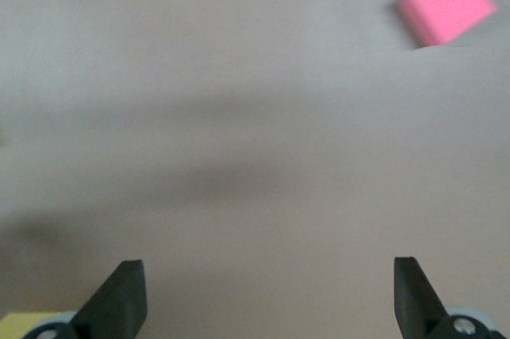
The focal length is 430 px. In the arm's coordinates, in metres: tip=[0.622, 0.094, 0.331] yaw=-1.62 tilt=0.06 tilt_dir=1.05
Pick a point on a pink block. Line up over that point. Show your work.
Pink block: at (453, 1)
Spot straight below the gripper: (302, 136)
Offset right in the picture: about 0.151 m
Offset up in the picture: about 0.142 m
Picture right, in the arm's axes = (cos(yaw), sin(yaw)) = (cos(-1.62), sin(-1.62)) = (-0.049, -0.999)
Picture up, in the arm's axes = (-sin(yaw), cos(yaw)) = (0.999, -0.049)
Move = offset right * picture right + offset up * picture up = 0.151 * (-0.049, -0.999) + 0.142 * (0.999, -0.049) = (0.134, -0.158) m
Target = tip + move = (0.622, 0.094) + (0.134, -0.158) = (0.756, -0.064) m
Distance to move = sqrt(0.134^2 + (-0.158)^2) = 0.207 m
Lined up already (within 0.02 m)? 0.207 >= 0.02, so no
